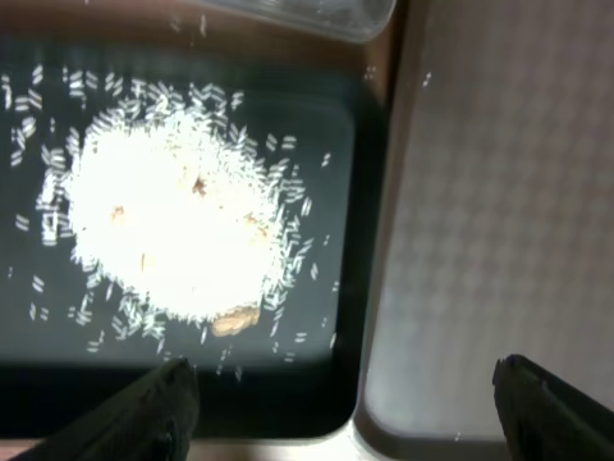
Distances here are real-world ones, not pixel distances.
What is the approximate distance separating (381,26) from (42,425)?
0.27 meters

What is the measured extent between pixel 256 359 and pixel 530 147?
204 mm

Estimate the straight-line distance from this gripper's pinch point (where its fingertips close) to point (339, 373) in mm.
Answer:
163

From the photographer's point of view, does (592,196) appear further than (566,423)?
Yes

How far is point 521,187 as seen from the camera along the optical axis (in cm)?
23.6

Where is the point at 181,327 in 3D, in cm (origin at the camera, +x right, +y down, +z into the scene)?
(-7.1, 5.5, 24.4)

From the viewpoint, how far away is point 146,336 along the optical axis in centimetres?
24.4

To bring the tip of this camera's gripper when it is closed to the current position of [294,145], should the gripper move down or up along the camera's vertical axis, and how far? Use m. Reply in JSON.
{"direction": "up", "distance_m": 0.080}

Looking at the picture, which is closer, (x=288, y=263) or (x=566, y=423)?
(x=566, y=423)

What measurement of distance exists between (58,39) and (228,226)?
0.12 m

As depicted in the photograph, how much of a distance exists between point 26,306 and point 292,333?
0.14 meters

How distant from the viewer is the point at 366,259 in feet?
0.74

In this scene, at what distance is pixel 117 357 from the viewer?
246 millimetres

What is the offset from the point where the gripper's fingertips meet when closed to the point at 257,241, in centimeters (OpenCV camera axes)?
(-3.4, -2.8, 14.0)

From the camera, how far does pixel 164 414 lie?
0.280 ft

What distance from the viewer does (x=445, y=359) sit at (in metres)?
0.26

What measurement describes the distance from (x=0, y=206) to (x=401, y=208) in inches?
8.33

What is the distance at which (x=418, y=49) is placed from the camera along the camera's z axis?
218 mm

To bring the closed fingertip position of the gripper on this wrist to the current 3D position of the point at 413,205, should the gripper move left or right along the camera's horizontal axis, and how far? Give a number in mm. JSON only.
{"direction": "right", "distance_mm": 54}

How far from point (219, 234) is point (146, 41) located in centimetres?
10.4

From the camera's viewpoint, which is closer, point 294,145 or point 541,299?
point 294,145

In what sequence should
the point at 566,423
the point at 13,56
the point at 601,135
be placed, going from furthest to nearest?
the point at 601,135, the point at 13,56, the point at 566,423

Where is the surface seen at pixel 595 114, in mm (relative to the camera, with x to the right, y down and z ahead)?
(170, -68, 229)

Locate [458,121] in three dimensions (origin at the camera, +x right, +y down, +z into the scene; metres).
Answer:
(0.085, -0.062, 0.227)

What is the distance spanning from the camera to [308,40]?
8.52 inches

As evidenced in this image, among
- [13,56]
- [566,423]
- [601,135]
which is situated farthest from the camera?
[601,135]

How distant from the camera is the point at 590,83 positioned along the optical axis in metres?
0.23
